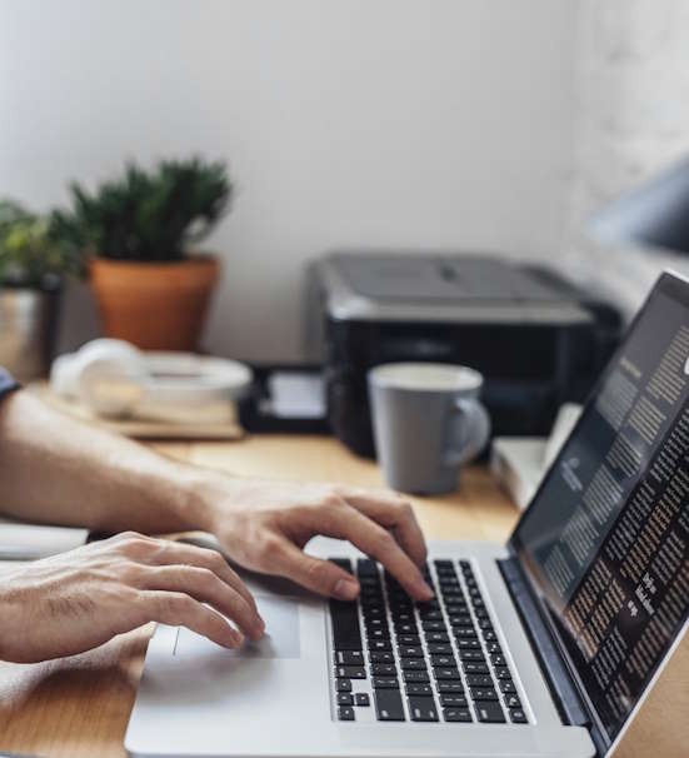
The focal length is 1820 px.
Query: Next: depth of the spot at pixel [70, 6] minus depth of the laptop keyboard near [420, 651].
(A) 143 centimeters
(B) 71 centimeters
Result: B
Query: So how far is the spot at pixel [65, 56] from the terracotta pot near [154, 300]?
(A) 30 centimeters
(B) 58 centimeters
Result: A
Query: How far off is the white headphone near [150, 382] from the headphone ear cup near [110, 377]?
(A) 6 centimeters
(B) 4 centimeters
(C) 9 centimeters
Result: B
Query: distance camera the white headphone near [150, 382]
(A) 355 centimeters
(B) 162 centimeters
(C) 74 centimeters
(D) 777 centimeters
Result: B
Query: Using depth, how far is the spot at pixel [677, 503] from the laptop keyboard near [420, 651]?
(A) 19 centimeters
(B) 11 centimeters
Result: A
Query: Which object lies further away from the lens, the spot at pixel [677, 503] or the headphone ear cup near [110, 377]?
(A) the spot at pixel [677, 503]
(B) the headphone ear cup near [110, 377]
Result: B
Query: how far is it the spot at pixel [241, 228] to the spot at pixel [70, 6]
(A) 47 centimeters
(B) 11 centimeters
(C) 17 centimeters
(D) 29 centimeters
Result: D
